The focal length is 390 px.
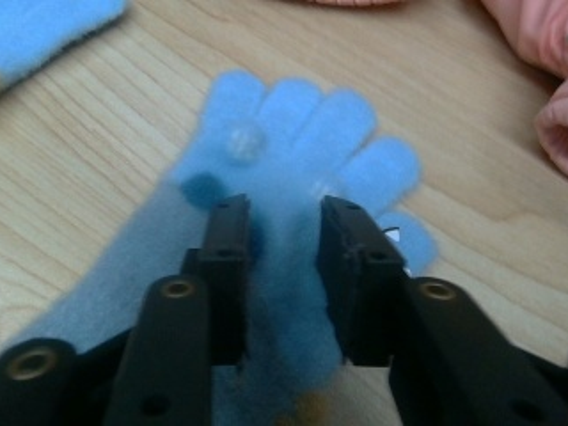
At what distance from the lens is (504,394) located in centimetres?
4.9

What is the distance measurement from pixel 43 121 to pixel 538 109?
7.35 inches

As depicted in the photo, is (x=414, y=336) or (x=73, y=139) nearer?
(x=414, y=336)

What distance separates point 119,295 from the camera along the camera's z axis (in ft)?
0.338

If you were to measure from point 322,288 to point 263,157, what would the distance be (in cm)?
5.4

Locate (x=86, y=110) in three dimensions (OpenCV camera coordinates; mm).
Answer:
(-69, -36, 128)

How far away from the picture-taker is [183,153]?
127 mm

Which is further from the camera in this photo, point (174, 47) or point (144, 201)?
point (174, 47)

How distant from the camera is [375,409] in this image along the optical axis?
0.104 metres

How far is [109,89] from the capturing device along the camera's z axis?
0.134 m

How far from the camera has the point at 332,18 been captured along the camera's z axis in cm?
16.8

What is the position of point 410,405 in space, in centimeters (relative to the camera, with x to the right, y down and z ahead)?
(2.0, 3.1, 6.4)

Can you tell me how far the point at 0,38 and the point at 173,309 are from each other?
0.410 feet

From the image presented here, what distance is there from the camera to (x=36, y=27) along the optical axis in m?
0.128

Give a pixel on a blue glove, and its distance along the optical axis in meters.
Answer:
(297, 144), 0.135 meters

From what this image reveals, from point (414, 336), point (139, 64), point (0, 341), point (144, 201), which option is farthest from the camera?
point (139, 64)

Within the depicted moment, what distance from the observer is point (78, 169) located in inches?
4.65
